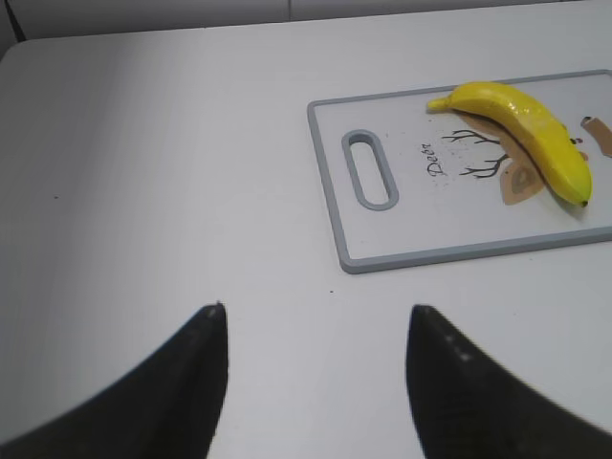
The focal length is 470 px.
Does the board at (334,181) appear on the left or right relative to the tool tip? Easy: right.
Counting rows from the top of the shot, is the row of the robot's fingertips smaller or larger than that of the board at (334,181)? The row number is larger for the robot's fingertips.
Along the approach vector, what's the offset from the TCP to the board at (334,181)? 33.7 centimetres ahead.
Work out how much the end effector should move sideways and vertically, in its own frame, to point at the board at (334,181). Go 2.0 centimetres to the right and 5.5 centimetres down.
